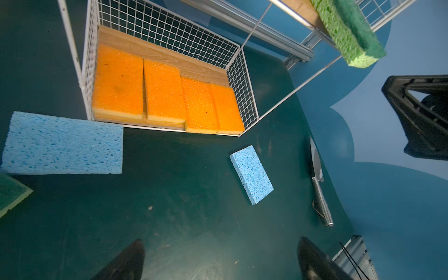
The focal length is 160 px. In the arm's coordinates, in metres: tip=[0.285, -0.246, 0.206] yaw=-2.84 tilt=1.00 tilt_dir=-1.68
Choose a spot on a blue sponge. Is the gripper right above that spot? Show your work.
Blue sponge: pixel (52, 145)
Where the gripper would land: (157, 229)
Gap right in the image ≈ -0.147 m
Gap up in the image ≈ 0.095 m
Image right, in the arm's axes = (cos(yaw), sin(yaw)) = (cos(-2.84), sin(-2.84)) = (-0.955, -0.297)
Image up, in the arm's axes = (-sin(yaw), cos(yaw)) = (0.297, -0.955)
Move = gap right × image right + gap up × image up = -0.147 × (-0.955, -0.297) + 0.095 × (0.297, -0.955) = (0.169, -0.047) m
Target = tip + move = (0.285, -0.246) + (0.169, -0.047) = (0.454, -0.293) m
Length of the move = √(0.169² + (-0.047)²) = 0.175 m
Lined up (within 0.02 m)? 0.175 ≥ 0.02, so no
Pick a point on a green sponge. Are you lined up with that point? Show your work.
Green sponge: pixel (355, 39)
Where the gripper would land: (157, 229)
Gap right in the image ≈ 0.100 m
Gap up in the image ≈ 0.152 m
Image right, in the arm's axes = (cos(yaw), sin(yaw)) = (cos(-2.84), sin(-2.84)) = (-0.955, -0.297)
Image up, in the arm's axes = (-sin(yaw), cos(yaw)) = (0.297, -0.955)
Move = gap right × image right + gap up × image up = 0.100 × (-0.955, -0.297) + 0.152 × (0.297, -0.955) = (-0.050, -0.175) m
Target = tip + move = (0.285, -0.246) + (-0.050, -0.175) = (0.235, -0.421) m
Length of the move = √((-0.050)² + (-0.175)²) = 0.182 m
Lined up (within 0.02 m)? 0.182 ≥ 0.02, so no
